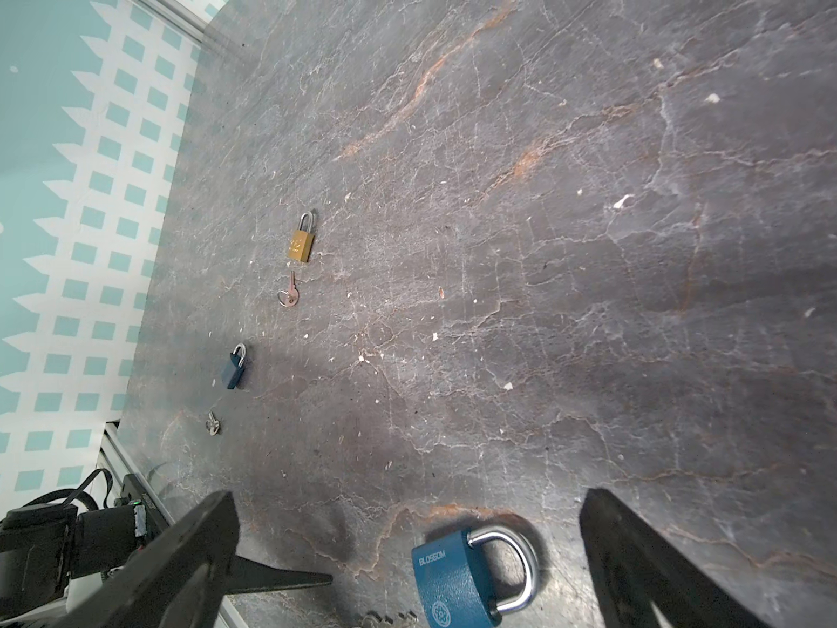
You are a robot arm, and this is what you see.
If the robot picked up the small blue padlock at <449, 565>, would it need to carry it left or right to reach the brass padlock at <302, 237>?
a) right b) left

b

versus the small blue padlock at <449, 565>, is the brass padlock at <302, 237> farther or closer in camera depth?
a) farther b) closer

a

To move away from the small blue padlock at <449, 565>, should the gripper go up or down in the image?
a) down b) up

b

